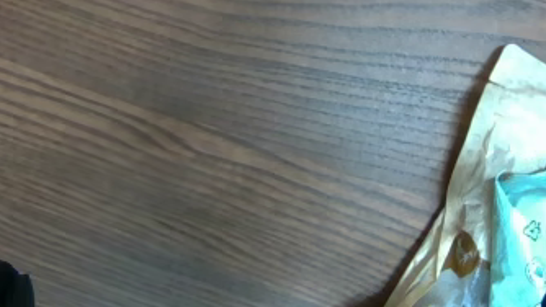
Measured from the camera, the point at [255, 35] is 11.2 inches away.
Between the point at [422, 288] and the point at [22, 95], the distance is 9.3 inches.
Looking through the camera, the point at [40, 270] is about 11.7 inches away.
In the real scene, the point at [159, 23] and the point at [255, 35] are separated by 2.1 inches, point to point.
The point at [159, 23] sits 11.2 inches from the camera.
The distance between the lens and the point at [538, 234] is 9.3 inches.
The scene depth at the point at [422, 288] is 10.9 inches.
The point at [507, 271] sits 9.5 inches from the camera.
